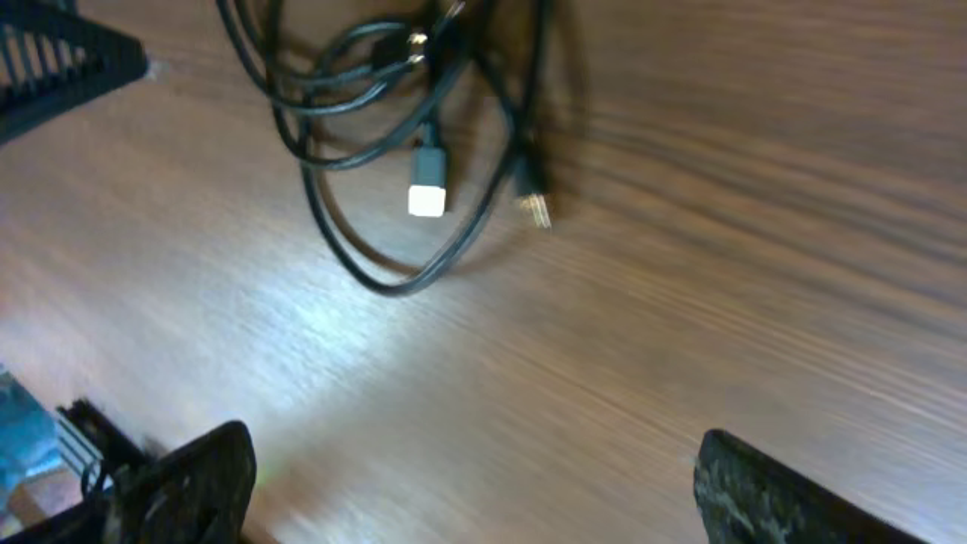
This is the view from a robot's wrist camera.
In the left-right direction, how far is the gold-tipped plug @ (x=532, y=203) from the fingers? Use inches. Right by 0.8 in
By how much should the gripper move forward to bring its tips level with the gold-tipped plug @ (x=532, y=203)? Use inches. Approx. 4.4 in
